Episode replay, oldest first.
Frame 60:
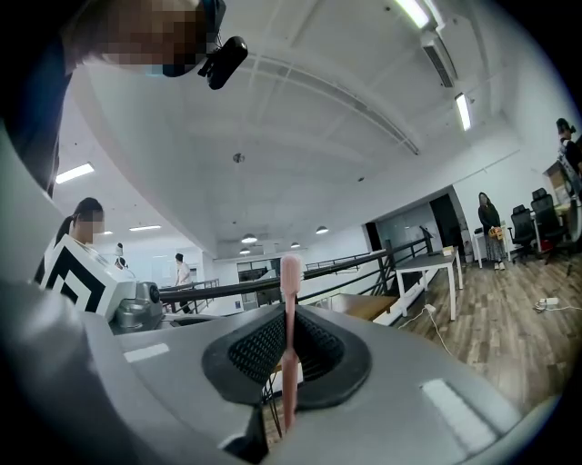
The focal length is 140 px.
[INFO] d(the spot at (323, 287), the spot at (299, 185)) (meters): 5.52
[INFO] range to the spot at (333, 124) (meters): 2.24
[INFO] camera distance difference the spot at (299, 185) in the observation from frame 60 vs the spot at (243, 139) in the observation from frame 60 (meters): 1.94
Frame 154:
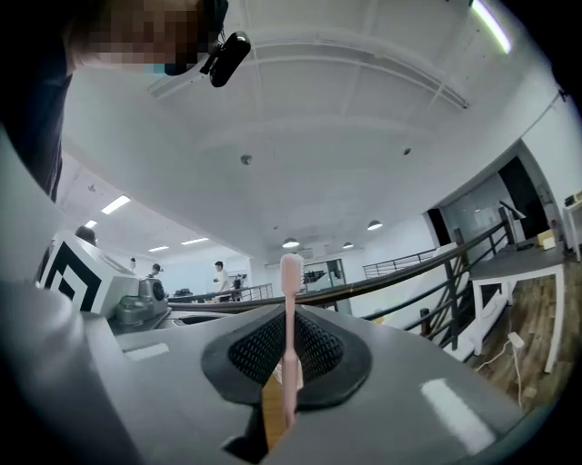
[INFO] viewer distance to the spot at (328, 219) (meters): 5.72
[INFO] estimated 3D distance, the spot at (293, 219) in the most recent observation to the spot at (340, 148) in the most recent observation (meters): 3.12
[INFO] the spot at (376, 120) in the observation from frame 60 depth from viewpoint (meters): 2.04
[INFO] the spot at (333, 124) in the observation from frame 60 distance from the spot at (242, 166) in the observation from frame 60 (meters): 2.20
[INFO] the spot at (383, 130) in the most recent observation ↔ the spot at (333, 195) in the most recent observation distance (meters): 2.40
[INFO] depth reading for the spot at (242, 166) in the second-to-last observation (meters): 2.98
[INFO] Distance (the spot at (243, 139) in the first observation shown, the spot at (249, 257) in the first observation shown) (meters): 6.31
